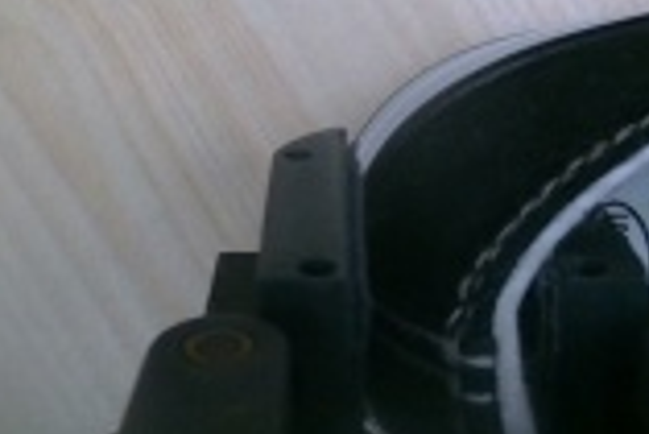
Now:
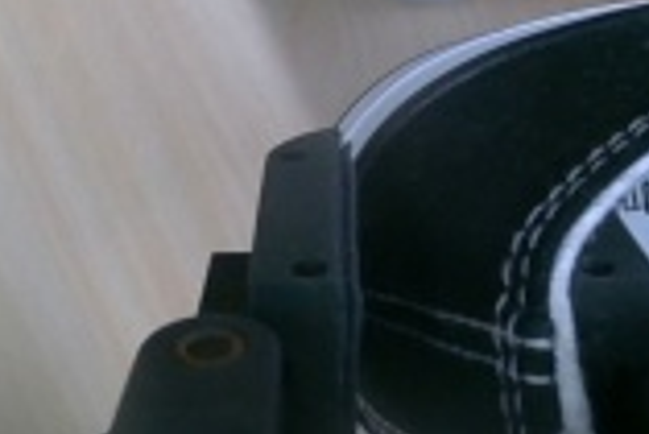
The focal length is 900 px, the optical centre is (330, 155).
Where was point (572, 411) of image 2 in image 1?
moved
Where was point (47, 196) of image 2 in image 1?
out of view
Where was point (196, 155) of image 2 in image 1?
out of view
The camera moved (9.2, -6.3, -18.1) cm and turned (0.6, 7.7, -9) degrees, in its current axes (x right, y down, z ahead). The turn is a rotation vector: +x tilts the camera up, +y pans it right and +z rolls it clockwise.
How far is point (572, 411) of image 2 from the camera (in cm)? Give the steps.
Same point in image 1: it moved, so can't triangulate
Estimated depth ≈ 7.5 cm
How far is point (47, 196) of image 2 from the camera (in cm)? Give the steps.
Same point in image 1: out of view, so can't triangulate
Estimated depth ≈ 32.4 cm
